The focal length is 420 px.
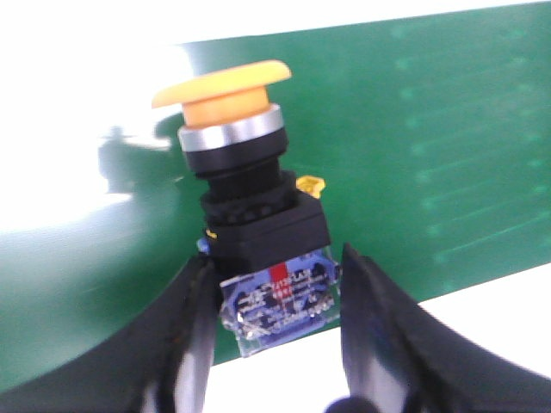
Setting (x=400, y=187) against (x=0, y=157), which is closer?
(x=0, y=157)

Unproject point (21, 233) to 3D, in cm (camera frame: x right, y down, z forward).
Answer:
(-10.8, 2.0, 18.0)

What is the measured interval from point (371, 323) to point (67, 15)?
0.569 feet

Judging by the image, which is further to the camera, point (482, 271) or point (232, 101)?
point (482, 271)

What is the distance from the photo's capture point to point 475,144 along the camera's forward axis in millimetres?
217

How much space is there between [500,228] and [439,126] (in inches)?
2.55

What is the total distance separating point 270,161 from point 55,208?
115 mm

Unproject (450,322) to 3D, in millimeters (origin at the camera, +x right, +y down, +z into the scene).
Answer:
(107, 82, 260)

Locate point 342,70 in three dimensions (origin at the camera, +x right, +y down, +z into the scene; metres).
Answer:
(0.031, -0.055, 0.198)

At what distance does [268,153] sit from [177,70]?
0.10 metres

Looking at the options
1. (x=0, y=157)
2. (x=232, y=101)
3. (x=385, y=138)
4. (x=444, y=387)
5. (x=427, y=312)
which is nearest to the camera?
(x=444, y=387)

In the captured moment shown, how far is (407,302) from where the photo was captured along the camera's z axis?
3.67 inches

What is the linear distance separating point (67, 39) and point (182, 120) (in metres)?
0.06

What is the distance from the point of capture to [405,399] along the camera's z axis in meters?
0.08

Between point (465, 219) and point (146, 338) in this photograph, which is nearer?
point (146, 338)

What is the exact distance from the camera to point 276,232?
0.12 meters

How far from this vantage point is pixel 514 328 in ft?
0.92

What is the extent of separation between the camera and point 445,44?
0.21 m

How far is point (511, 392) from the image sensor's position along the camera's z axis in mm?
62

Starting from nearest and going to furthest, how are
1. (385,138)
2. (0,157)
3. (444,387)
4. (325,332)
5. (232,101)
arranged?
(444,387), (232,101), (0,157), (385,138), (325,332)

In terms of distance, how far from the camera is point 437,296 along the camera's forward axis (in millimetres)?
220

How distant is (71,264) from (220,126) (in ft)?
0.39

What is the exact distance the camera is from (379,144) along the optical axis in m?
0.20
